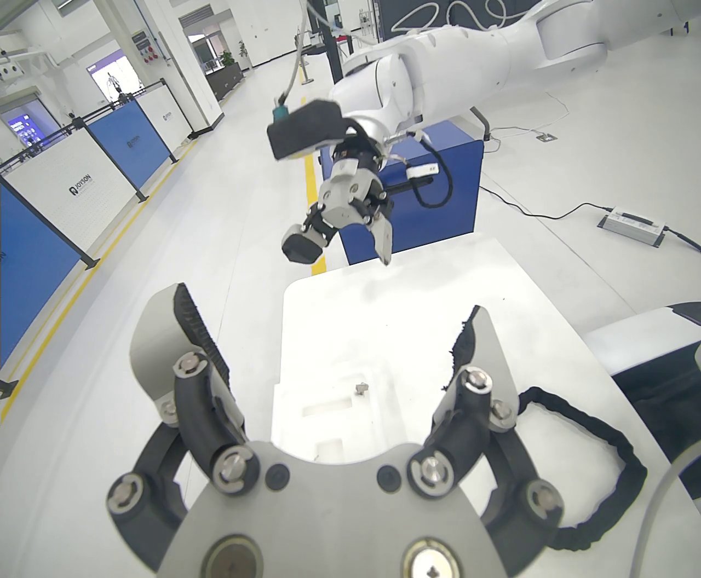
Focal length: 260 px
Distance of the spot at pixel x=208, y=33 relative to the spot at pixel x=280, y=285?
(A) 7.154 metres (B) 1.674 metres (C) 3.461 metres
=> A
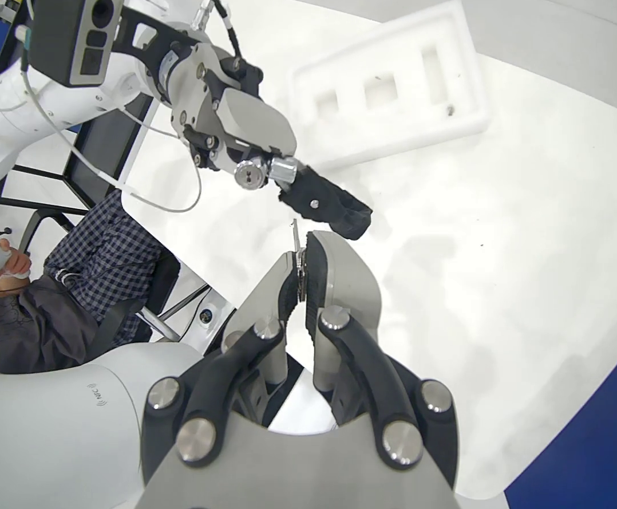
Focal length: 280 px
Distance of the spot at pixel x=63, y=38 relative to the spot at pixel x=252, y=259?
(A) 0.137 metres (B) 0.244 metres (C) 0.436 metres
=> C
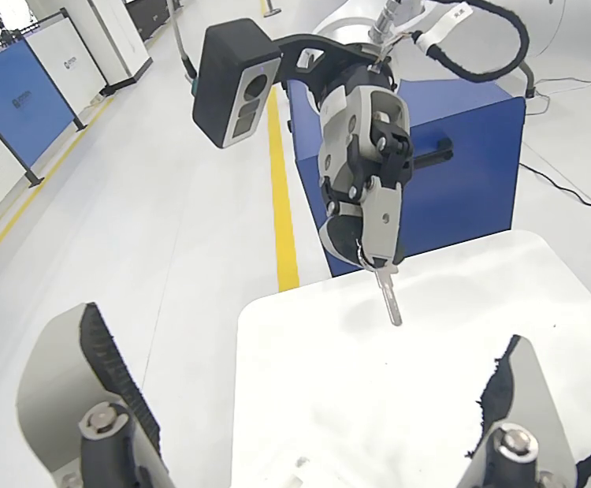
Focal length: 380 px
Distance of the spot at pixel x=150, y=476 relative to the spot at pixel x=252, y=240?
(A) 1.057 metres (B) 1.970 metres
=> B
